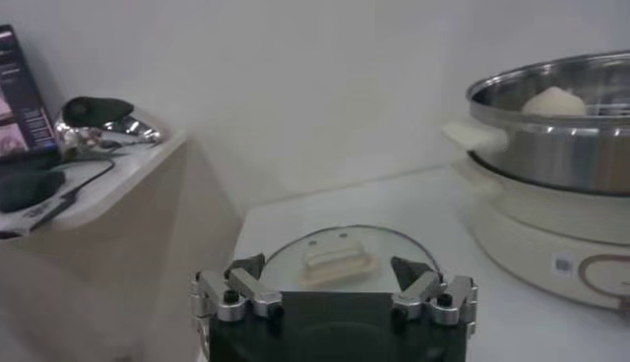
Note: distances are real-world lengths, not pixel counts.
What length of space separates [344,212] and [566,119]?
0.412 meters

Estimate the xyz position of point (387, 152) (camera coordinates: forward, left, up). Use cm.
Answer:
(71.1, -15.5, 6.4)

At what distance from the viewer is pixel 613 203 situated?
28.5 centimetres

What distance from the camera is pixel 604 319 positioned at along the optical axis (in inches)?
13.36

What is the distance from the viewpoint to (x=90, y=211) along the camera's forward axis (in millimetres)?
393

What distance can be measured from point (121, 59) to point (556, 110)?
0.740m

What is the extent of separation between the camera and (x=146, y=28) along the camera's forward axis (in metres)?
0.605

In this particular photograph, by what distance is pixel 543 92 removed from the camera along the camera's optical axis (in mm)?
439

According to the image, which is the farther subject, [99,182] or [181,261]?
[181,261]

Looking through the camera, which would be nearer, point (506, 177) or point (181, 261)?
point (506, 177)

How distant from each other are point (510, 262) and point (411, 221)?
18.4cm

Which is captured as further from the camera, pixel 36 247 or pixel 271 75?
pixel 36 247

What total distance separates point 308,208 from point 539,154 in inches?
17.70

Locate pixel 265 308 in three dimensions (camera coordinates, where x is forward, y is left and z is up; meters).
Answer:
(0.150, 0.024, -0.059)

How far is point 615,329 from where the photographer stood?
32.9 cm

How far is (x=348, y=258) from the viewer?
45.2 cm

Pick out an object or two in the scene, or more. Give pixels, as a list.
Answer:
- glass cover [336,258]

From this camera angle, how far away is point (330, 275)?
45.0 cm
